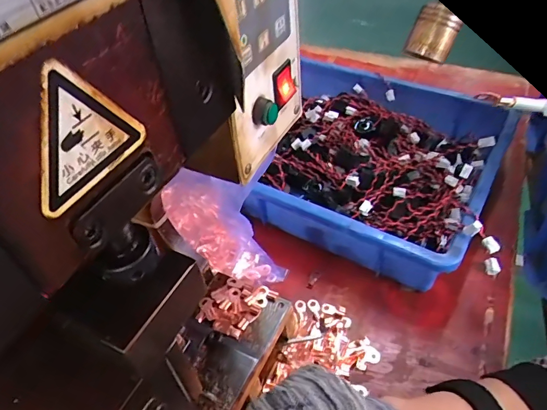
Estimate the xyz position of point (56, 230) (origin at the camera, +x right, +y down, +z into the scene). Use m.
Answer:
(-0.074, 0.009, 0.140)

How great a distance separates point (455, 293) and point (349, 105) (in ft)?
0.946

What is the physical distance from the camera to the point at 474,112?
1.704 ft

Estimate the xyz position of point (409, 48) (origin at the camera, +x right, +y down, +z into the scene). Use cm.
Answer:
(7.8, -8.9, 23.5)

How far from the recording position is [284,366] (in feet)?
1.260

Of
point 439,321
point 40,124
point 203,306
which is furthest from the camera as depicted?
point 439,321

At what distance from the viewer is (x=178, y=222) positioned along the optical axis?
1.507 ft

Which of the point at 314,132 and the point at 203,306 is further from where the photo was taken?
the point at 314,132

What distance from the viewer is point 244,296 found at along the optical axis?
0.378m

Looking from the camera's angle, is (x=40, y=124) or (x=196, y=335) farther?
(x=196, y=335)

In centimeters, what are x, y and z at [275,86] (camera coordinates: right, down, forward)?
(0.2, -8.4, 29.3)

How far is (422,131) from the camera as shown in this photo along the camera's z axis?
0.558 meters

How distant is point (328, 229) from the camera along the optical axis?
0.432 metres

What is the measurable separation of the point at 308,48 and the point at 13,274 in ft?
2.542

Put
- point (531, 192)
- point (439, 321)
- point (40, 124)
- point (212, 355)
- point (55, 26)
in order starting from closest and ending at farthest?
point (55, 26), point (40, 124), point (212, 355), point (439, 321), point (531, 192)

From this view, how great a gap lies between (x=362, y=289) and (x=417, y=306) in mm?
58

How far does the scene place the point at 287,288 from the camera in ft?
1.493

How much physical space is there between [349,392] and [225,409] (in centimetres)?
10.7

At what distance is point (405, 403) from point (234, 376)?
130mm

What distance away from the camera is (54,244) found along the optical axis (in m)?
0.141

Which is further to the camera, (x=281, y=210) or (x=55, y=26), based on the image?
(x=281, y=210)

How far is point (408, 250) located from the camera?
0.383 metres

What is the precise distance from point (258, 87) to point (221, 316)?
0.654 ft
